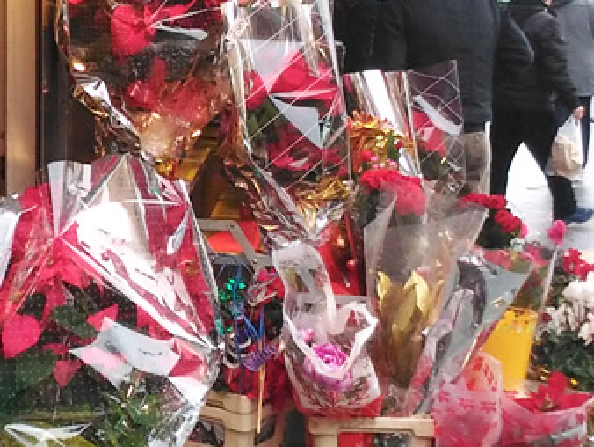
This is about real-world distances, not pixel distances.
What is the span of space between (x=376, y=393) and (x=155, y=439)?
0.87 meters

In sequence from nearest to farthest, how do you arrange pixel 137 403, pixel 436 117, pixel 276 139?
pixel 137 403 < pixel 276 139 < pixel 436 117

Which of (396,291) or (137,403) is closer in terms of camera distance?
(137,403)

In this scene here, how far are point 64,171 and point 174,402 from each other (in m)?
0.62

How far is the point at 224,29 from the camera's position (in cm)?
313

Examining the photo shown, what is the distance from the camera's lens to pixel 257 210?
336 cm

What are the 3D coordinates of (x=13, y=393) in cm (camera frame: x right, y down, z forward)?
(-61, 37, 244)

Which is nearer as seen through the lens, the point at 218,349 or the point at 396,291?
the point at 218,349

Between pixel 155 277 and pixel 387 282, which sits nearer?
pixel 155 277

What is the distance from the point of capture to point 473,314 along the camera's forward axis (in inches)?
133

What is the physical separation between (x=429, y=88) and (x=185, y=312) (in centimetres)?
205

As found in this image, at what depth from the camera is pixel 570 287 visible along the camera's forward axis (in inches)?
151

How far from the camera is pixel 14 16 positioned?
10.9 feet

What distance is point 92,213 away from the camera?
2.62m

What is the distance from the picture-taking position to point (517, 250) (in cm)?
365

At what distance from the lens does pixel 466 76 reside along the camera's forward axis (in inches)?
246

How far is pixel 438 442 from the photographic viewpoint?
11.0 feet

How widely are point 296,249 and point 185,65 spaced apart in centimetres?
59

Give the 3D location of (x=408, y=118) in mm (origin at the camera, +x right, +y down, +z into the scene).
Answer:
(408, -386, 4174)

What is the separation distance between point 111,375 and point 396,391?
1.15 meters

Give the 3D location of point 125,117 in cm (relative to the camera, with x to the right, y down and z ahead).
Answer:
(-48, -30, 312)

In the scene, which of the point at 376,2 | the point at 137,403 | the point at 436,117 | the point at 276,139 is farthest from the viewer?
the point at 376,2

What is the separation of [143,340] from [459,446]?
4.03ft
